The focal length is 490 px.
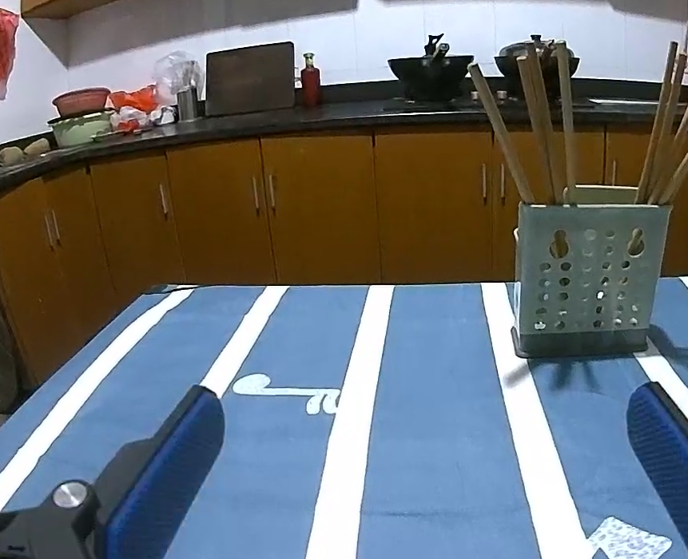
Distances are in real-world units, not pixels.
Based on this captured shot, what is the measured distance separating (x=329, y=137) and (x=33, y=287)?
1129 millimetres

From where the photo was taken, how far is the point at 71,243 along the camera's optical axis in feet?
5.402

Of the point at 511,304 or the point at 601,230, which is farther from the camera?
the point at 511,304

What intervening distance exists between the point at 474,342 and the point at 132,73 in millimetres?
2316

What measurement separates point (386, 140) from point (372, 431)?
50.53 inches

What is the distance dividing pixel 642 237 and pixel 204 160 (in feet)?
5.005

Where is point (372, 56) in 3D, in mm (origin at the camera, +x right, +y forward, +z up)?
(98, 1922, 939)

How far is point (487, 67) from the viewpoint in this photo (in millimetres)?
1852

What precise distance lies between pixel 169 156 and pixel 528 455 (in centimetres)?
164.3

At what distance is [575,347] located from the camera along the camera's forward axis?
0.404 m

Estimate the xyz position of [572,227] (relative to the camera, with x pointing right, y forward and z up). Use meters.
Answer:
(0.181, 0.358, 0.041)

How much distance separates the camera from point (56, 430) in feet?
1.195

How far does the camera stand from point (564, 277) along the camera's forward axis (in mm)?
379

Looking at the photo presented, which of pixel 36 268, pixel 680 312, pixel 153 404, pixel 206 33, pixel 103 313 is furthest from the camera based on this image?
pixel 206 33

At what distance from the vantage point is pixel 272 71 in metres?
1.978

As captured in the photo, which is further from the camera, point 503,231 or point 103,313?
point 103,313

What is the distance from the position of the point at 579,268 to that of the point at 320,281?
1397mm

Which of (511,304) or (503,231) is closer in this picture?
(511,304)

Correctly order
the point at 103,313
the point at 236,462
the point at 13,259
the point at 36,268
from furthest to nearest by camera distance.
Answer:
1. the point at 103,313
2. the point at 36,268
3. the point at 13,259
4. the point at 236,462

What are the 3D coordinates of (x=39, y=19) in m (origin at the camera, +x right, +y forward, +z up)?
(-1.615, 1.878, 1.250)

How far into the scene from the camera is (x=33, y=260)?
1431 mm

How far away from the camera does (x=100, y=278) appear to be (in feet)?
6.009

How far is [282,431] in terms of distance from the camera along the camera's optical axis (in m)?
0.360
